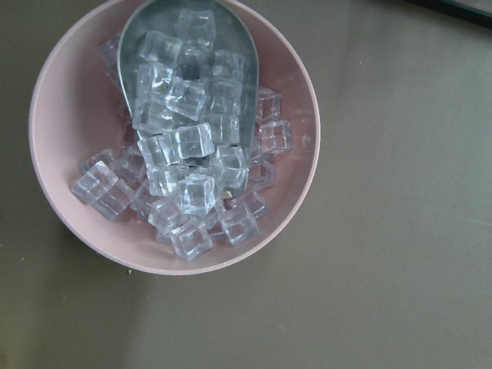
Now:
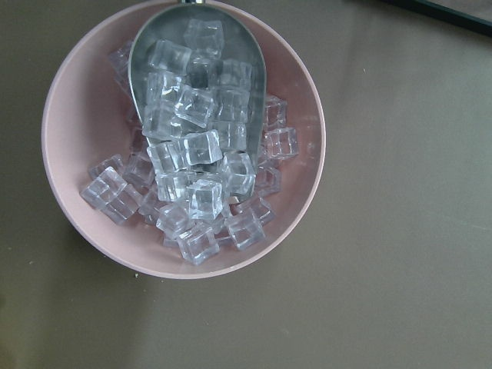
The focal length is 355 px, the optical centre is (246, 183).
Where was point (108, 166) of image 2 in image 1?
[98, 160]
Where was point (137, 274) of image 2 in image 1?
[130, 270]
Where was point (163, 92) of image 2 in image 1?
[153, 84]
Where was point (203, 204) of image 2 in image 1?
[195, 199]
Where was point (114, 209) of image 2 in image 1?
[106, 204]
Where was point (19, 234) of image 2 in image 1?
[10, 231]
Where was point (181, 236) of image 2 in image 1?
[173, 231]
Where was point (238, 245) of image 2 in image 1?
[232, 240]
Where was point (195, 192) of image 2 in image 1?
[187, 186]
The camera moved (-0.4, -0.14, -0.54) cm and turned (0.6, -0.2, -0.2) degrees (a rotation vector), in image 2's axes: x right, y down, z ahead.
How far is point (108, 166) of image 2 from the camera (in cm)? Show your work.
Match in image 1: (98, 160)
Lens distortion: small
With the camera's turn undone = (98, 160) rotated by (-0.6, 0.2, 0.2) degrees = (100, 163)
Disparity in x = 100 - 108 = -8 px, too small to triangulate
Depth ≈ 29.0 cm
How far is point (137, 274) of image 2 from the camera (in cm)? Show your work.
Match in image 1: (130, 270)
Lens distortion: small
With the camera's turn undone = (130, 270) rotated by (-0.6, 0.2, 0.2) degrees = (131, 273)
Disparity in x = 131 - 137 = -6 px, too small to triangulate
Depth ≈ 34.6 cm
